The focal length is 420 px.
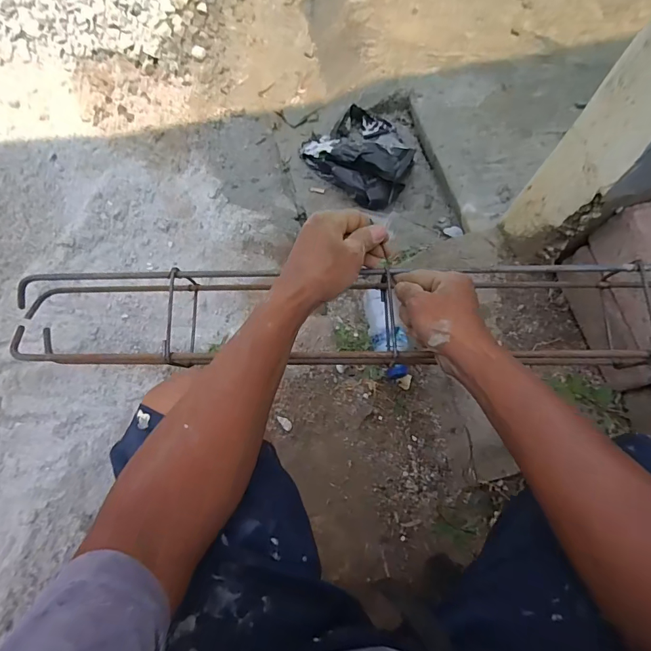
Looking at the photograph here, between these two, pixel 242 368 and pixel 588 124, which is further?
pixel 588 124

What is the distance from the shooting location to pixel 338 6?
3.108 feet

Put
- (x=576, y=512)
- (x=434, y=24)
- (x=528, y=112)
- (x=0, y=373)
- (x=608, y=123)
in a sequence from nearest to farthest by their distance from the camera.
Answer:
1. (x=576, y=512)
2. (x=608, y=123)
3. (x=0, y=373)
4. (x=528, y=112)
5. (x=434, y=24)

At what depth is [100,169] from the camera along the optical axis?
0.84m

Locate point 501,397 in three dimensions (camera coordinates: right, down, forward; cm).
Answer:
(14.4, 5.9, 34.1)

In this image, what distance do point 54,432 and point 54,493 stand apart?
97 mm

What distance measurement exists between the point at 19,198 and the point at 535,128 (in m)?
1.00

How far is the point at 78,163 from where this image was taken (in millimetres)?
844

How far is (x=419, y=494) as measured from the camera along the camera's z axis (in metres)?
0.66

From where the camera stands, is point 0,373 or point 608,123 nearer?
point 608,123

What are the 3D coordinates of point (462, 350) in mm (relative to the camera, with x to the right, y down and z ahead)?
(119, 21, 361)

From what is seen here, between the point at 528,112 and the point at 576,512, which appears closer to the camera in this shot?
the point at 576,512

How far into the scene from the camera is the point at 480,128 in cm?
82.6

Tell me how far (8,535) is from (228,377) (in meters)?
0.48

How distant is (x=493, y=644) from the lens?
0.35 metres

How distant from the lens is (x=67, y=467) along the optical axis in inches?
24.60

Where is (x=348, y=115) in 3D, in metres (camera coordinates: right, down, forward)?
(0.048, -0.438, 0.867)

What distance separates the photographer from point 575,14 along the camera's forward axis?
87.5cm

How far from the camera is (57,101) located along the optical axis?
0.90 metres

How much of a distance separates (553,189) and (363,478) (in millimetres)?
499

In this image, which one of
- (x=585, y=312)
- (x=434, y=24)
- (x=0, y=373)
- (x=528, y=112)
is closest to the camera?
(x=585, y=312)

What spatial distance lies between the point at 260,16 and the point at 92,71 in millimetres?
417

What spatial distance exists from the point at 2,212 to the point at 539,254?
3.138ft
